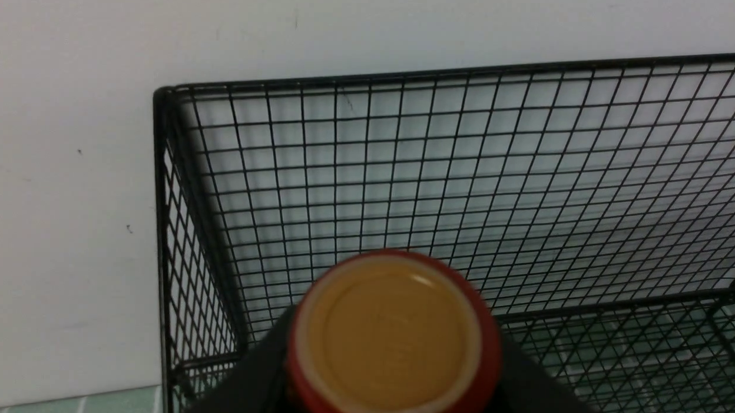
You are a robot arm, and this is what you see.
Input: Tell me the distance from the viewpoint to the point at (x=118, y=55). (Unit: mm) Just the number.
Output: 182
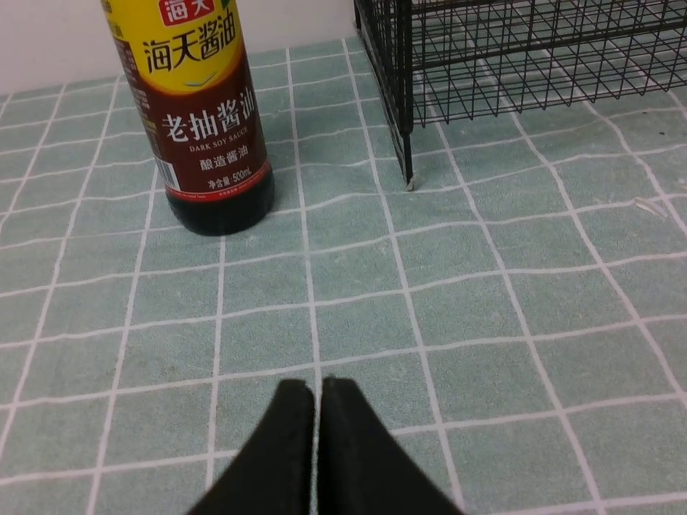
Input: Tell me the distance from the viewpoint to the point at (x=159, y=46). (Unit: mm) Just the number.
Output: 278
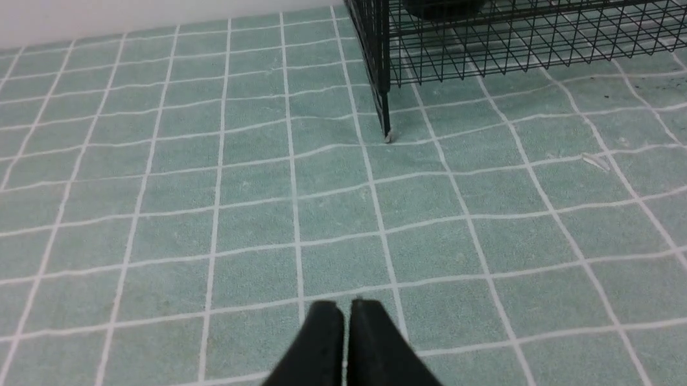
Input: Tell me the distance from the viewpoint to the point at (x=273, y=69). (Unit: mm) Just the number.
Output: 468
